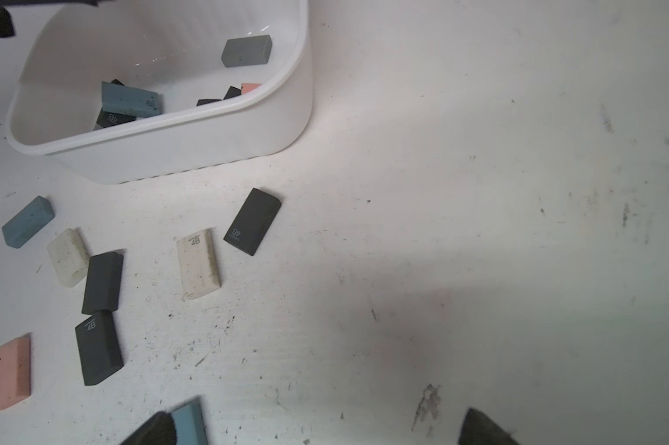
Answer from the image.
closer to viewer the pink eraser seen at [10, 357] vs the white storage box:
pink eraser
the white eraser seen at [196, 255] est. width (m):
0.03
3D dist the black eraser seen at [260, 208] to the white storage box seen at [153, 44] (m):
0.23
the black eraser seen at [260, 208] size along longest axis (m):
0.04
